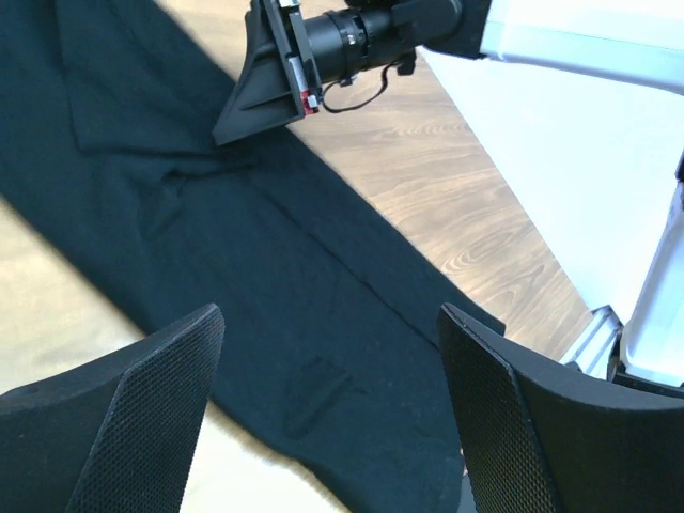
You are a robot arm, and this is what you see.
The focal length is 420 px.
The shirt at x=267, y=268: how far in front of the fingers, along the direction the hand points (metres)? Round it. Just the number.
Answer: 0.15
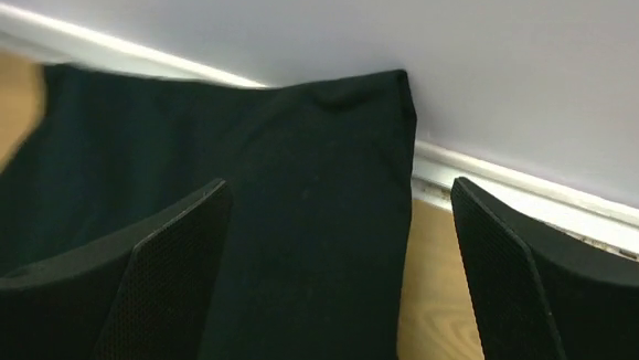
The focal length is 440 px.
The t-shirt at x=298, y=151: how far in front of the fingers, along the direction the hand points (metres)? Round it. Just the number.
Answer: 0.09
